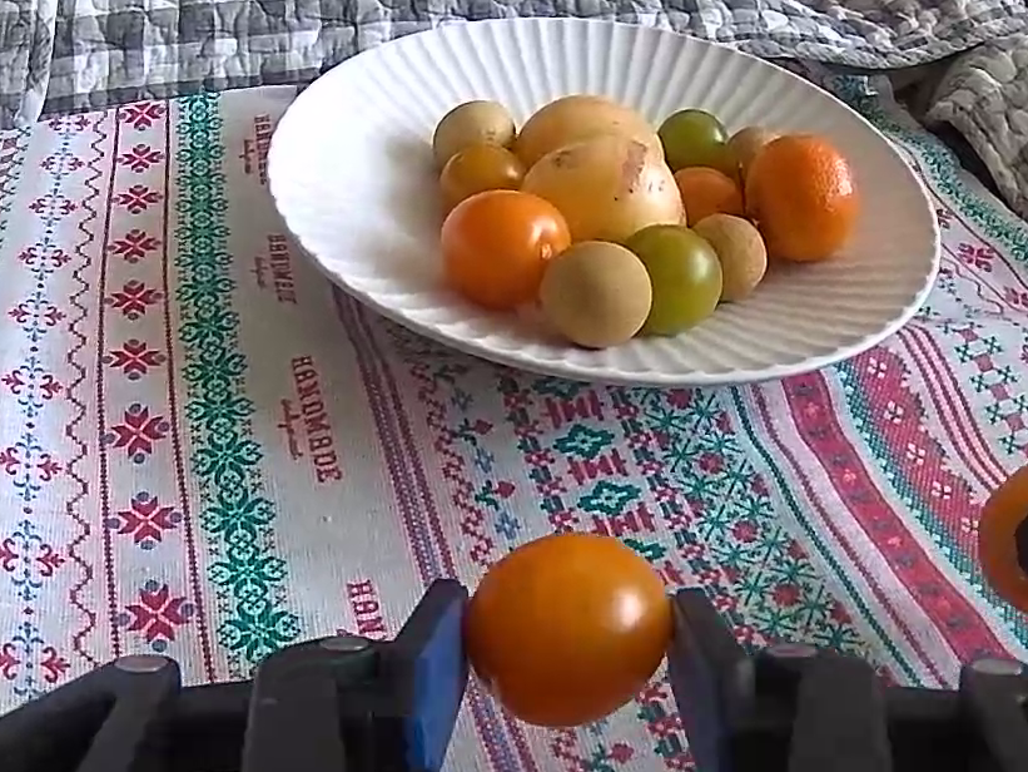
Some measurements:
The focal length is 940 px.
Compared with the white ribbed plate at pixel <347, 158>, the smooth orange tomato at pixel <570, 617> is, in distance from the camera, closer.
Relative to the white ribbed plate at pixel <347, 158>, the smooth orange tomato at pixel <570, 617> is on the right in the image.
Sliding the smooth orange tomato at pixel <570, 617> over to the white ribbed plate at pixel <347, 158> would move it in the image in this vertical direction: up.
